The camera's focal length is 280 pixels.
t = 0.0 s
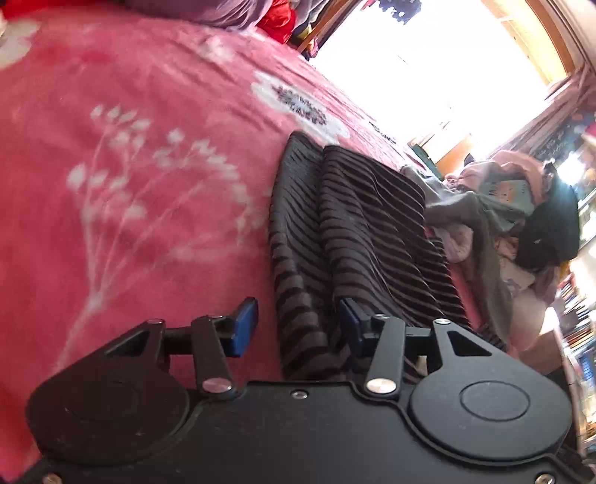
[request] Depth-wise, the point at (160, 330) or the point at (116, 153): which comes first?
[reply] the point at (160, 330)
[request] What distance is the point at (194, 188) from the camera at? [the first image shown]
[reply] 19.2 centimeters
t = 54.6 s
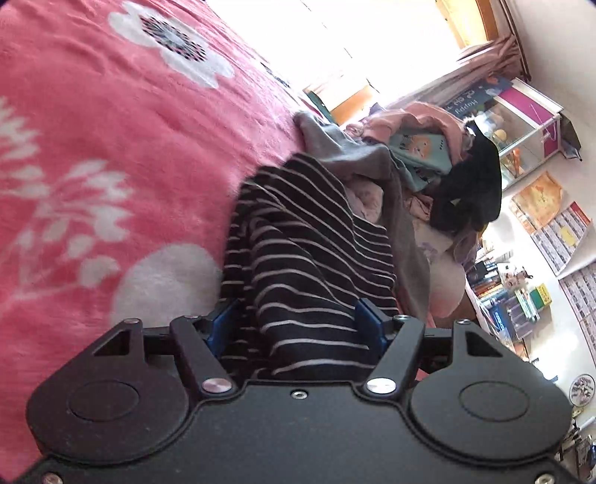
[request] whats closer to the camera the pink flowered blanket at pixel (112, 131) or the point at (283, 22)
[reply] the pink flowered blanket at pixel (112, 131)
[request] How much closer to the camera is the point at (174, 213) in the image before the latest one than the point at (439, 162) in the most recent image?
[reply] 34.1 centimeters
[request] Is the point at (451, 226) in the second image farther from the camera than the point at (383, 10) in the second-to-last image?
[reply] no
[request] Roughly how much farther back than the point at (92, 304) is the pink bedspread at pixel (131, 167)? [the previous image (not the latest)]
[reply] 5.8 centimeters
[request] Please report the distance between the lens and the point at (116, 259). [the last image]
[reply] 10.6 centimeters
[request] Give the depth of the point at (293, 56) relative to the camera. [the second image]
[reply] 279.0 centimeters
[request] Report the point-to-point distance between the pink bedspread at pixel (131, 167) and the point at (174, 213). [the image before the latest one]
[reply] 4.9 centimeters
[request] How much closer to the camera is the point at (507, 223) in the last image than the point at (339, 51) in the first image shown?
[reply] 121.4 centimeters
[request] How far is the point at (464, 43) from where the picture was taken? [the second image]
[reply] 237.0 centimeters
